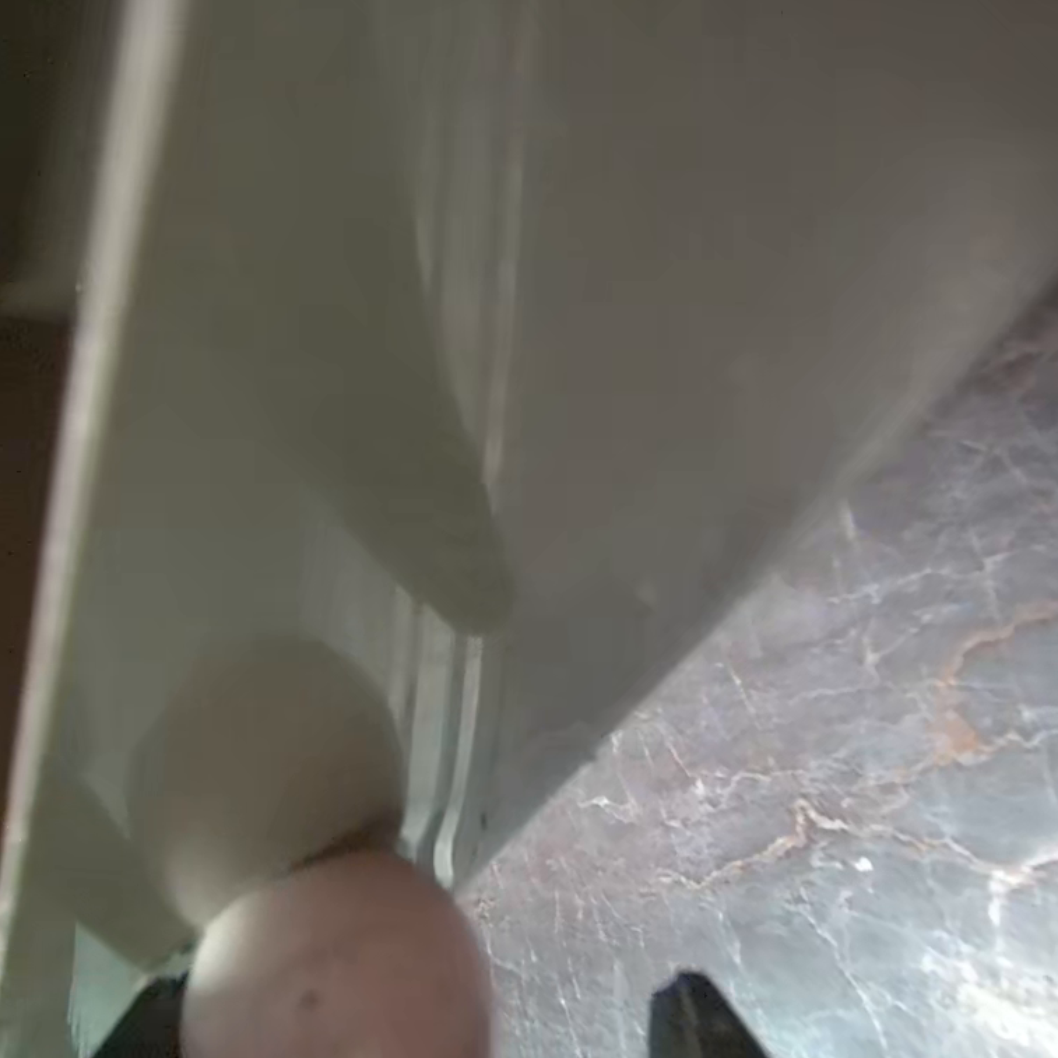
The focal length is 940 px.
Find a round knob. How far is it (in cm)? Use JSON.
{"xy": [338, 1044], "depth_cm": 7.9}
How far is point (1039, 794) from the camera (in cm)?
19.1
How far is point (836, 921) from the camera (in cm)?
23.1
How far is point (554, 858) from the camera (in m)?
0.325
